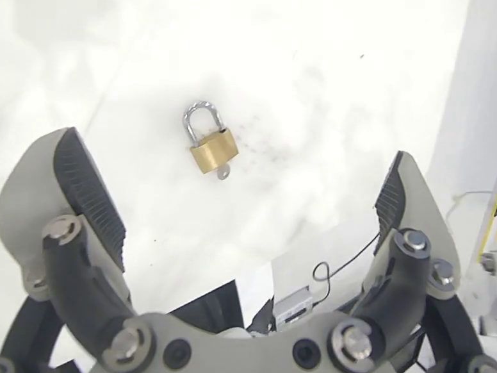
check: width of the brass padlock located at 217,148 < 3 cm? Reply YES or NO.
NO
